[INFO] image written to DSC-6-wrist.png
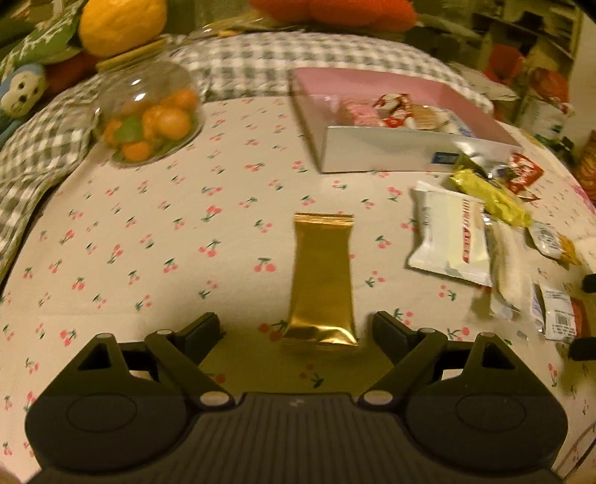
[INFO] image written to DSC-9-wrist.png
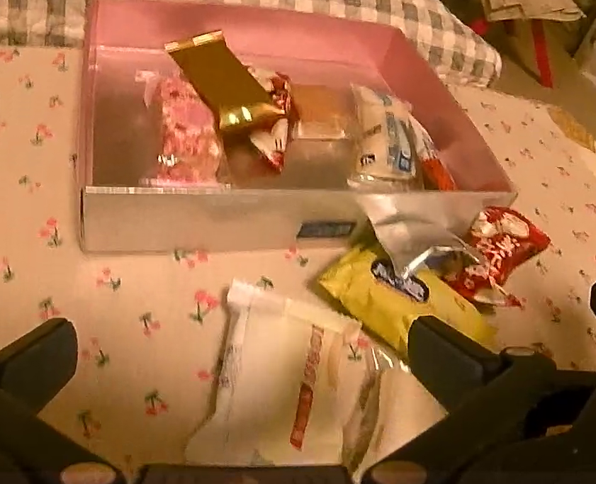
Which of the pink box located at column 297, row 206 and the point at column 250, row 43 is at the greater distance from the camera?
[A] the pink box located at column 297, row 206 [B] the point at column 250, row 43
B
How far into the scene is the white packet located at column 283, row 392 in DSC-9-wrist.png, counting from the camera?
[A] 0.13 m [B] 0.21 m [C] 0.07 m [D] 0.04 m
B
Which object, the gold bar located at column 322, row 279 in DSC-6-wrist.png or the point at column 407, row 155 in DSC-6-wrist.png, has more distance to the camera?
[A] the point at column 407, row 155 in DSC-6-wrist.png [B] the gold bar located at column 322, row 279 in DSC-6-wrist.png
A
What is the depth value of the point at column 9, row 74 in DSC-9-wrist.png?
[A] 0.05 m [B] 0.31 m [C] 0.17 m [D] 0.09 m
B
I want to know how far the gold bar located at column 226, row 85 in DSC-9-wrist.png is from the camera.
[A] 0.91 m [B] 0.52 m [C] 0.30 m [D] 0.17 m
C
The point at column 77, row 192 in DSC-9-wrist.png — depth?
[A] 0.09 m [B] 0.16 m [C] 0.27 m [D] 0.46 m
C
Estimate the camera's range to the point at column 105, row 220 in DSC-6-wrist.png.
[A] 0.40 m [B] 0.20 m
B
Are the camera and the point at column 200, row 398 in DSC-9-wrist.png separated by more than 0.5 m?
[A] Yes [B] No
B
